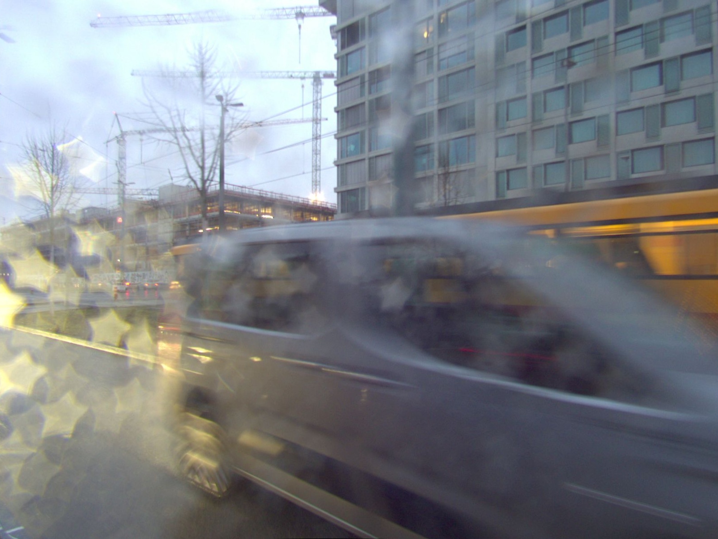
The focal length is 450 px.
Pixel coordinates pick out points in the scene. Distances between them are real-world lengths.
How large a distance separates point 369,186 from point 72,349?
137 ft

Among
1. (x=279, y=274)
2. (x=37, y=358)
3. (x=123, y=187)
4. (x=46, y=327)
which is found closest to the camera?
(x=279, y=274)

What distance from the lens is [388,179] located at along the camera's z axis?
47.5m

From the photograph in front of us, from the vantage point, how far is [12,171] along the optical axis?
14975 mm

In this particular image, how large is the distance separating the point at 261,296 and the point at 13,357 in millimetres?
8433

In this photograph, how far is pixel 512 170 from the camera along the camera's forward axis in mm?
37613

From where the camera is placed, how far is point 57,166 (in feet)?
53.5

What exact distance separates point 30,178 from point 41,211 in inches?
50.7

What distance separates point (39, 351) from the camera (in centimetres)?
889

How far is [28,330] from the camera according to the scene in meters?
12.0

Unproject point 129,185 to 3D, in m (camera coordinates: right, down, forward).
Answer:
(-26.70, -9.44, 50.43)

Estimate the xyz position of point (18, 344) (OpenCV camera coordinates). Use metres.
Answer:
(-7.86, 1.67, 9.89)

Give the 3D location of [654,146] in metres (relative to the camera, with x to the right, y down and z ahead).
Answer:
(6.08, -2.47, 9.62)

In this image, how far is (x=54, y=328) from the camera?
1214cm

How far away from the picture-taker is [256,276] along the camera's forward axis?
8.82 ft

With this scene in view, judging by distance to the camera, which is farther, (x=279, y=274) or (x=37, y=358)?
(x=37, y=358)

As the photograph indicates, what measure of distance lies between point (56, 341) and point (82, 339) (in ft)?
4.01

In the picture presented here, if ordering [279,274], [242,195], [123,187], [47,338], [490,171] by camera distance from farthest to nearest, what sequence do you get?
[242,195] > [123,187] > [490,171] > [47,338] > [279,274]

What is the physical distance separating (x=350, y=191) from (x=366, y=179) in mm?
2535

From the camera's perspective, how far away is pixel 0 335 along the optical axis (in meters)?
11.5

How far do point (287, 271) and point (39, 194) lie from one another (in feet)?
57.0

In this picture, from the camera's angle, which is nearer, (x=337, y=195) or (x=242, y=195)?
(x=337, y=195)

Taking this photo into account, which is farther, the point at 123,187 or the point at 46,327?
the point at 123,187
